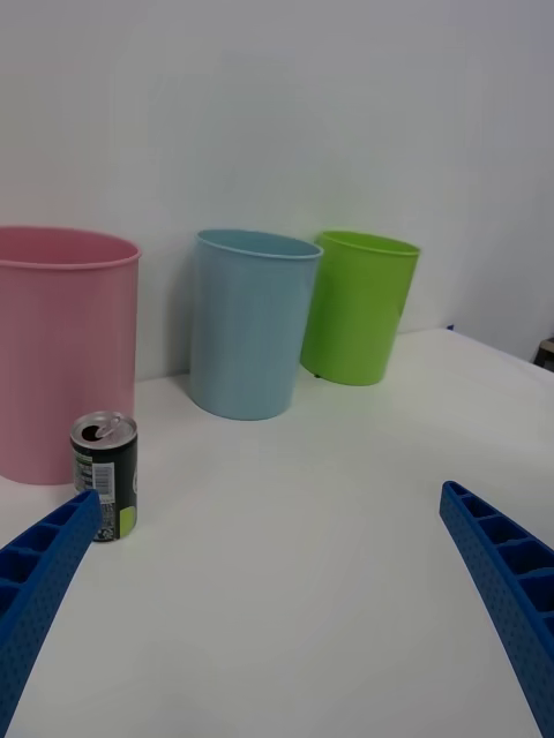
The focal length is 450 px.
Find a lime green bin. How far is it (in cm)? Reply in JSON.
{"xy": [357, 306], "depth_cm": 69.4}
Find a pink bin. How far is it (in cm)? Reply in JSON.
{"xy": [59, 352], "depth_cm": 38.9}
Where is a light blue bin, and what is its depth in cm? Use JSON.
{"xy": [247, 324], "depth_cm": 54.5}
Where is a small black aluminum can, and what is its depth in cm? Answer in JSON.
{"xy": [106, 475], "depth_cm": 36.0}
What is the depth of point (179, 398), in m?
0.634
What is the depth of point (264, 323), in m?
0.546
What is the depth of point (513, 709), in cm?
30.4
